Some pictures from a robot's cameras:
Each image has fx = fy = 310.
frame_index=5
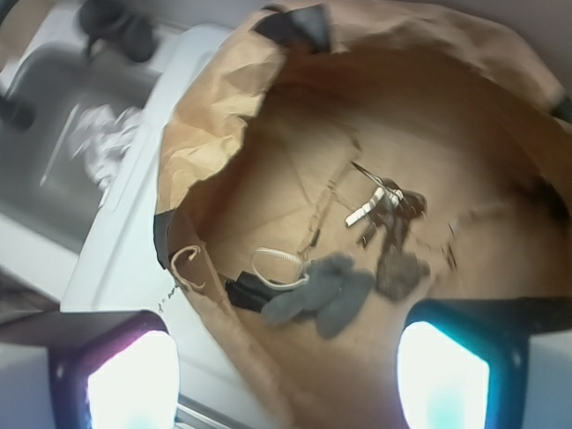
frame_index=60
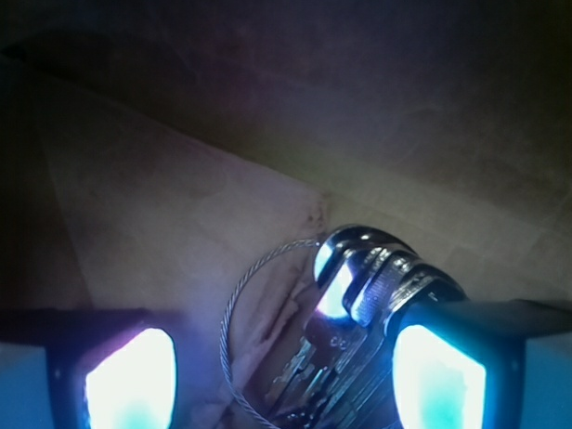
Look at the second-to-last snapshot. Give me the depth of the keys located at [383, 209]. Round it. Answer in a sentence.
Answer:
It's about 24 cm away.
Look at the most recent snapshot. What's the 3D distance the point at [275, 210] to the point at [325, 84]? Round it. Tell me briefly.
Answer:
Somewhere around 3 cm.
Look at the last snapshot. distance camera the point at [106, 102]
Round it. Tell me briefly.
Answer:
Estimated at 7 cm.
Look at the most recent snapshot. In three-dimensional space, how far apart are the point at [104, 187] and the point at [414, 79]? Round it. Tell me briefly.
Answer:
Best guess: 8 cm.
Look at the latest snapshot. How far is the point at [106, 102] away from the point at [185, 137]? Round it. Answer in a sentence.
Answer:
The distance is about 2 cm.
